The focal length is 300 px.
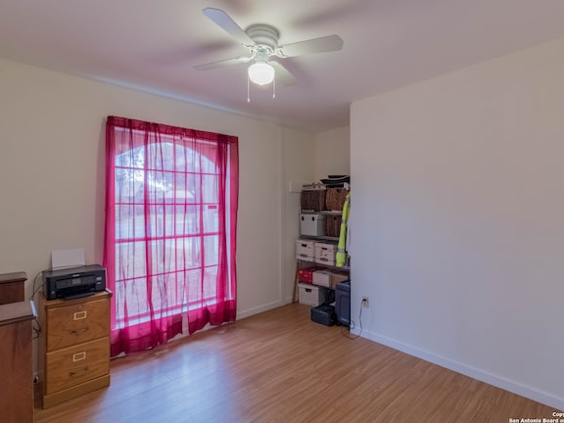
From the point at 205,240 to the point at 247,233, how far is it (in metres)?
0.61

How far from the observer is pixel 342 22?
1865 millimetres

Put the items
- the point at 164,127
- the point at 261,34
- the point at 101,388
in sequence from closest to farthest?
the point at 261,34 → the point at 101,388 → the point at 164,127

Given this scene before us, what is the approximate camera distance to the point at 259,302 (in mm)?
4001

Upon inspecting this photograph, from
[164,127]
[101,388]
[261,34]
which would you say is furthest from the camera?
[164,127]

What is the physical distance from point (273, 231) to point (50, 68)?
9.26 ft

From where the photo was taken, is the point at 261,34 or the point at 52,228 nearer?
the point at 261,34

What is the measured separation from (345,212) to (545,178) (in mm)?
1751

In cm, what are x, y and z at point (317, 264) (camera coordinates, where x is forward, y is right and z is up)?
(456, 53, -80)

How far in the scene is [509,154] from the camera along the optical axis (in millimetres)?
2298

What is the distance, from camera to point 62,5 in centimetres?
169

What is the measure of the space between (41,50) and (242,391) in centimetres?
289

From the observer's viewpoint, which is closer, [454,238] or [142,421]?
[142,421]

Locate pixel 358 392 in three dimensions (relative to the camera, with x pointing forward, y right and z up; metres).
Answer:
(2.31, 0.58, -1.37)

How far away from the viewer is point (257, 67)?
185 cm

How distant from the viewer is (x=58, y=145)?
252 centimetres

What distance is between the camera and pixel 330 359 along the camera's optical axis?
2.78m

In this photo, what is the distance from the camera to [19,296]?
2.19m

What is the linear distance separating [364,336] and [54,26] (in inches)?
143

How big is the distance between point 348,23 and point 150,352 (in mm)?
3185

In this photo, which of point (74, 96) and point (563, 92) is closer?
point (563, 92)

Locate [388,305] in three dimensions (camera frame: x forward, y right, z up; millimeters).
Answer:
(3045, 1059, -934)

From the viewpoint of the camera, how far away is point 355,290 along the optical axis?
3323 mm
